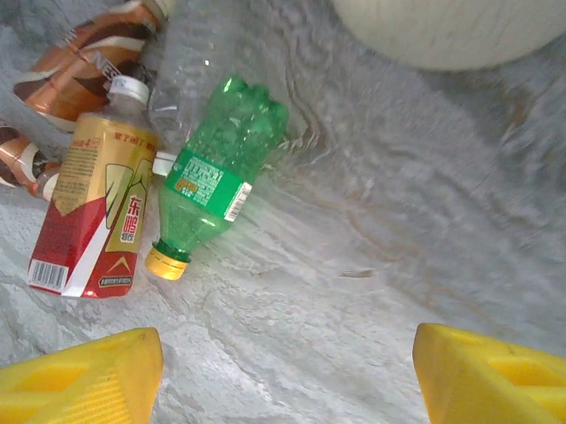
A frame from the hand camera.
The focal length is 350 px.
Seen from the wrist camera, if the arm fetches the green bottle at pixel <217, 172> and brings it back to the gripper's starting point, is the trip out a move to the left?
yes

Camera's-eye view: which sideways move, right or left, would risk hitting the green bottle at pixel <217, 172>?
left

